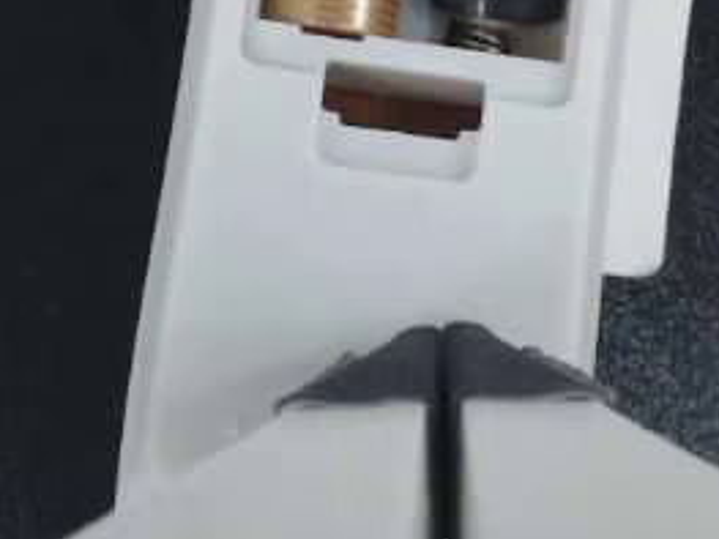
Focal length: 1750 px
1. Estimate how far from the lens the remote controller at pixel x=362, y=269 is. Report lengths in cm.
I'd say 15.9 centimetres.
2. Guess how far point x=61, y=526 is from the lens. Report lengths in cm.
Approximately 18.9 centimetres.
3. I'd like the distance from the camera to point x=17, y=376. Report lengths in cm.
I'd estimate 19.0 centimetres.
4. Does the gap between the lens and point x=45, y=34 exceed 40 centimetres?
no
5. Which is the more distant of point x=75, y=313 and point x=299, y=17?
Probably point x=75, y=313.
